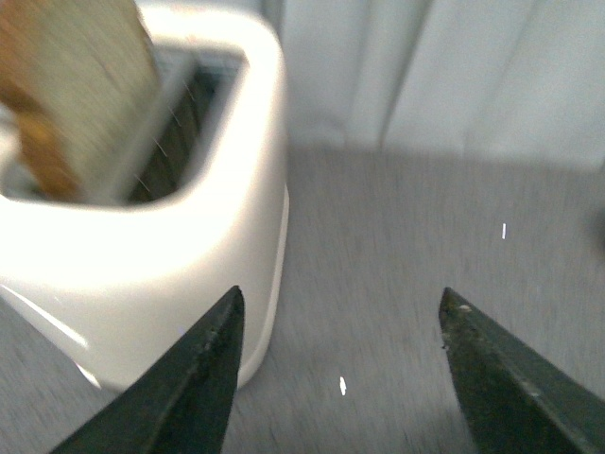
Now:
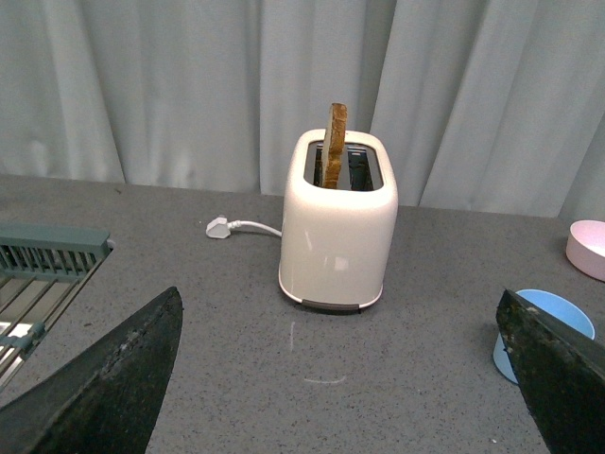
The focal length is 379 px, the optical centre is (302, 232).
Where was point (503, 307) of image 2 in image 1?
on the gripper
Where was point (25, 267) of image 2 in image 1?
out of view
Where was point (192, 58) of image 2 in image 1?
out of view
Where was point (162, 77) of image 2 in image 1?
out of view
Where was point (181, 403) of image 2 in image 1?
out of view
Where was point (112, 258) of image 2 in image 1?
out of view
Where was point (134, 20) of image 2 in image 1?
out of view
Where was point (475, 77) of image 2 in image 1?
out of view
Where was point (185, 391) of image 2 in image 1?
out of view
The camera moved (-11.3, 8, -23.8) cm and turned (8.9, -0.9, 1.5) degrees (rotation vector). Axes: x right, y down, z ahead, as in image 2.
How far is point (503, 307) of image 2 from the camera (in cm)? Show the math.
In image 1: it moves with the camera, so can't triangulate
Estimated depth ≈ 9.7 cm
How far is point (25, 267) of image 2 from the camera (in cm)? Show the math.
In image 1: out of view, so can't triangulate
Estimated depth ≈ 59.3 cm
